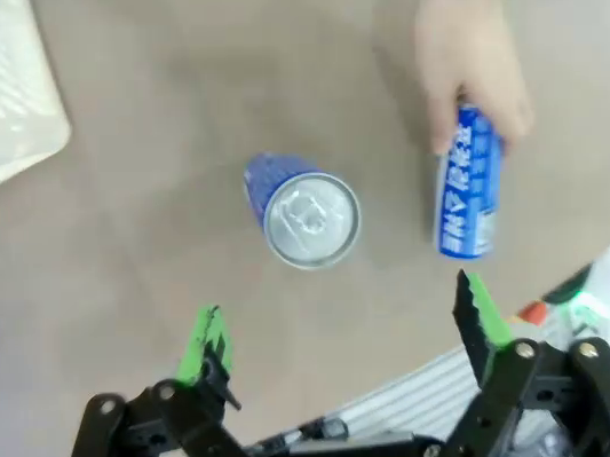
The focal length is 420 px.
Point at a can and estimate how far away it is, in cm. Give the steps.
Location: (306, 207)
Edge pixels: (260, 225), (348, 185)
Apparent span = √((348 − 260)² + (225 − 185)²) = 97 px
True span ≈ 5.2 cm
Depth = focal length × true span ÷ apparent span = 420 × 5.2 ÷ 97 = 22.5 cm
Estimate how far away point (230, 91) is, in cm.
32.3
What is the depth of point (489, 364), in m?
0.10
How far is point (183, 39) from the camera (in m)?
0.30
